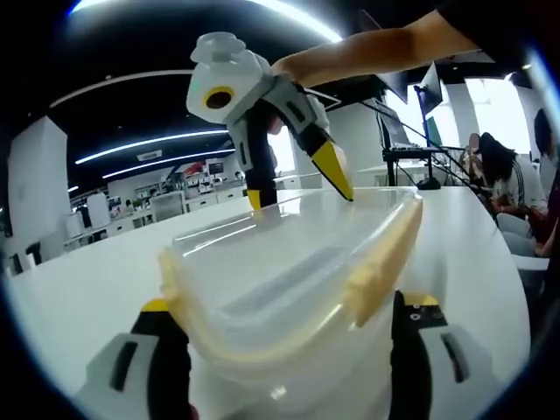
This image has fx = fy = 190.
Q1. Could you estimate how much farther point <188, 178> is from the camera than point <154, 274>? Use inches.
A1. 191 in.

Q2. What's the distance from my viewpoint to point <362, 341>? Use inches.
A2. 4 in.

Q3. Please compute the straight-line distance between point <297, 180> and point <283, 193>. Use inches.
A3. 97 in.

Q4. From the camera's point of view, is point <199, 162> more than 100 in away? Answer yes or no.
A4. Yes.

